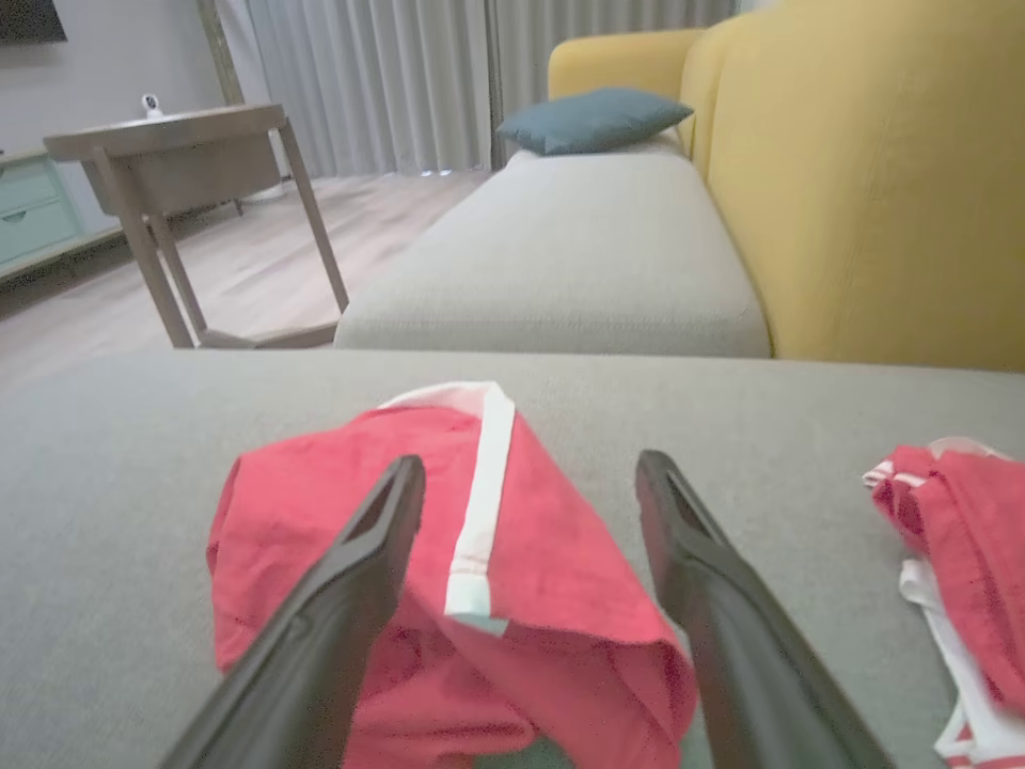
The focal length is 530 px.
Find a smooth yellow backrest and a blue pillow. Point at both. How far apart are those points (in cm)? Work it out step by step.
Smooth yellow backrest: at (955, 179), depth ~ 42.1 cm
Blue pillow: at (609, 119), depth ~ 154.2 cm
Difference across the image ~ 71.4 cm
Depth difference = 154.2 - 42.1 = 112.1 cm
Distance = sqrt(difference across the image**2 + depth difference**2) = sqrt(71.4**2 + 112.1**2) = 132.9 cm
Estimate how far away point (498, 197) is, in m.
1.085
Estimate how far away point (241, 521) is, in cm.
18.8
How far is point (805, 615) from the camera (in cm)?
22.9
